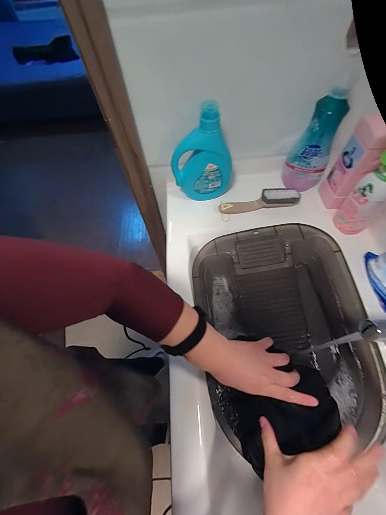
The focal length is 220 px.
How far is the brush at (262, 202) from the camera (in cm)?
59.5
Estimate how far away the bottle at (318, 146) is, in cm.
53.5
